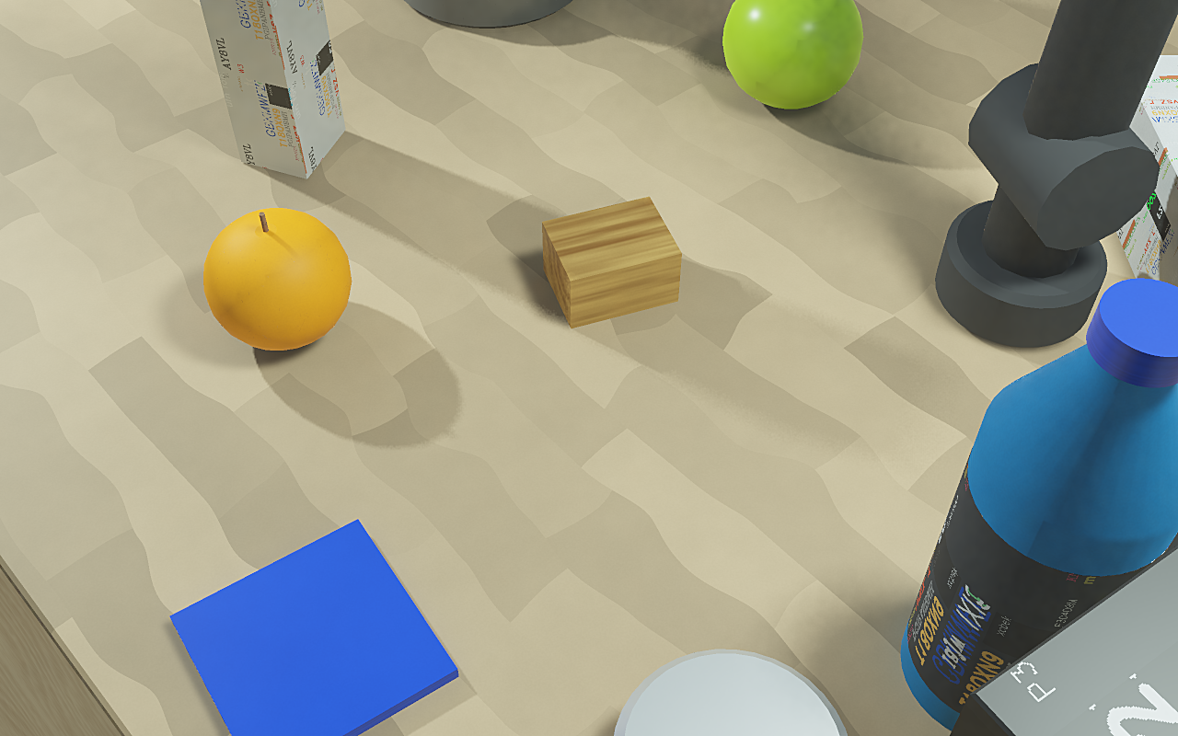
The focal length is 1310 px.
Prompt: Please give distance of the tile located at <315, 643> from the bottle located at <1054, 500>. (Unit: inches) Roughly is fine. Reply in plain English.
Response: The distance of the tile located at <315, 643> from the bottle located at <1054, 500> is about 11 in.

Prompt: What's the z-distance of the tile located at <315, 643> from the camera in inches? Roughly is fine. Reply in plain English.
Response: The distance from the camera to the tile located at <315, 643> is 20 in.

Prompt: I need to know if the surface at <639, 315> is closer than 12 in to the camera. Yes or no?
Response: no

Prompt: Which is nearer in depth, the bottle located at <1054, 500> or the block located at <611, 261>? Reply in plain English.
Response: From the camera's viewpoint, the closer of the bottle located at <1054, 500> and the block located at <611, 261> is the bottle.

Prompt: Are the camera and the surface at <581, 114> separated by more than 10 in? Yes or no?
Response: yes

